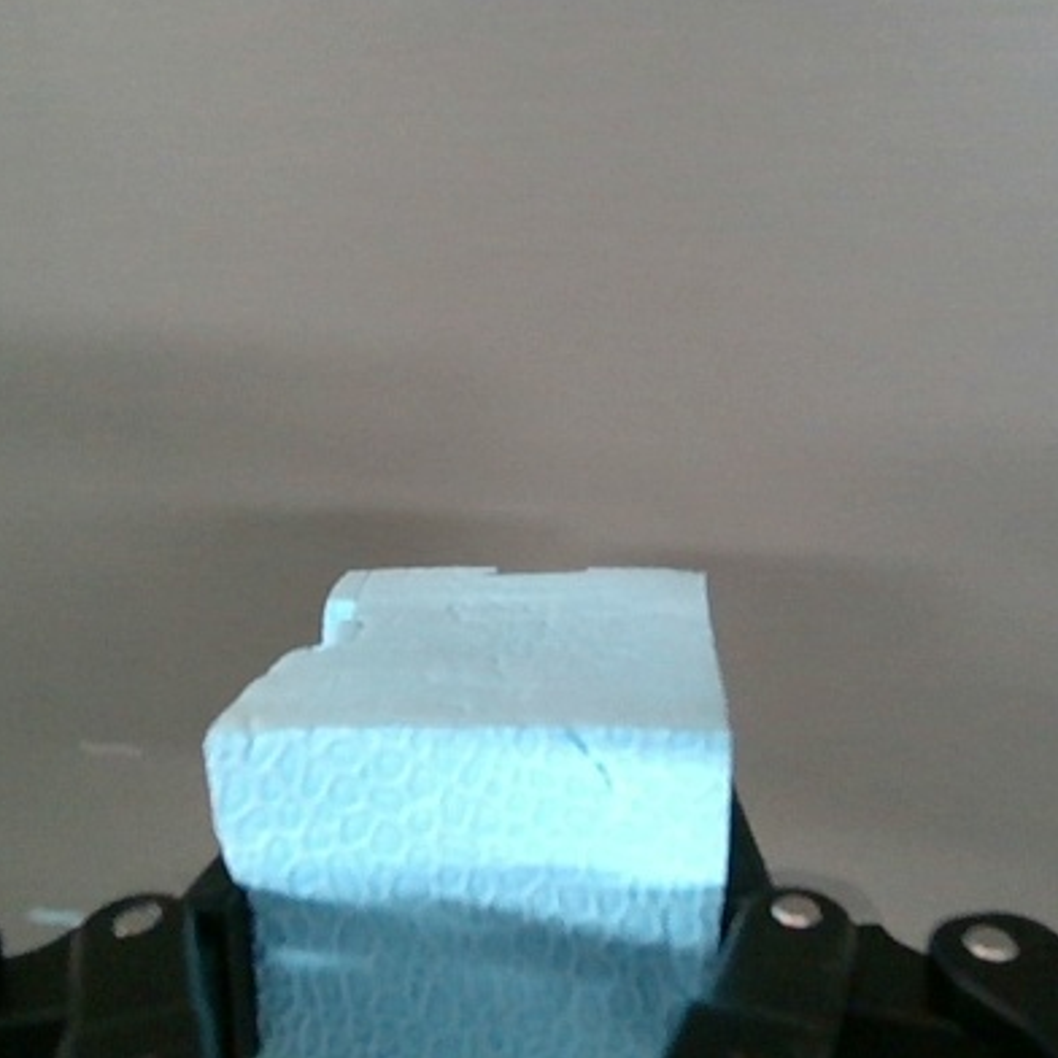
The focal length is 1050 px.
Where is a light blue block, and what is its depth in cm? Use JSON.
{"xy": [470, 797], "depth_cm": 12.3}
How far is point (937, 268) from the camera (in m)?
0.245
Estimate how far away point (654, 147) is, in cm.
24.1
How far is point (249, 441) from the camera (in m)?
0.264
